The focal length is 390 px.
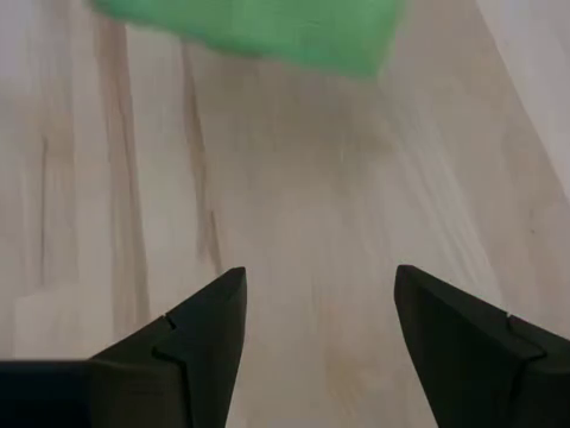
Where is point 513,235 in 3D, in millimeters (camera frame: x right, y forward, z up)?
(117, 197, -11)

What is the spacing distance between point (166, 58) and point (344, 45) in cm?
12.5

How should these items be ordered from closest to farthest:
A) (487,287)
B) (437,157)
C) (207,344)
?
(207,344) < (487,287) < (437,157)

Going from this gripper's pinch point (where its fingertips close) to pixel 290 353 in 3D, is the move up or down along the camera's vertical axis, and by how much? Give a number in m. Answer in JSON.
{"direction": "down", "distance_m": 0.054}

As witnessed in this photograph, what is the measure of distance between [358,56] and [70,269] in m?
0.226

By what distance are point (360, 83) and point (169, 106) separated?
12.8 centimetres

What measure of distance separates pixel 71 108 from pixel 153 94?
2.58 inches

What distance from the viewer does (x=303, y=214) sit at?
222mm

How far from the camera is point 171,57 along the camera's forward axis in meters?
0.272

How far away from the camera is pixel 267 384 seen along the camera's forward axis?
0.200 metres

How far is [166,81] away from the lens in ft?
0.876

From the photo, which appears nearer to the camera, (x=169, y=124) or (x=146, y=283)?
(x=146, y=283)

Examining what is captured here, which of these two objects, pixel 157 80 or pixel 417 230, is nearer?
pixel 417 230

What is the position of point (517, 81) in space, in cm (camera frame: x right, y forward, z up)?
(13.2, 21.8, 7.5)

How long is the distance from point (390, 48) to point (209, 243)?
16.4cm

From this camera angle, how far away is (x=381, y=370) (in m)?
0.192

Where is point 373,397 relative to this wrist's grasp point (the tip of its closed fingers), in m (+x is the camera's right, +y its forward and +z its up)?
(0.033, 0.080, -0.072)

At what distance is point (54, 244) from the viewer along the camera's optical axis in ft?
0.818

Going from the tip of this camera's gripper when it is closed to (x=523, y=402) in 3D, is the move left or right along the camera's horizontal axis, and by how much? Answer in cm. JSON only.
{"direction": "right", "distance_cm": 2.6}

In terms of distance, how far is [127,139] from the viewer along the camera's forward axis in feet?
0.854

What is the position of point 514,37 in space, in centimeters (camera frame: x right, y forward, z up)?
(13.5, 22.5, 10.4)

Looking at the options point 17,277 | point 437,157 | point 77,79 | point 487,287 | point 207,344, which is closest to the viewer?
point 207,344

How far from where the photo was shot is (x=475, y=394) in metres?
0.069

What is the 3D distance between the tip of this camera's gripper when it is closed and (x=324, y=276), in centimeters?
10.2

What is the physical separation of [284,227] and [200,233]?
0.052 meters

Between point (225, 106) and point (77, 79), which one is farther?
point (77, 79)

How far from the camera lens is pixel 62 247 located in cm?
24.7
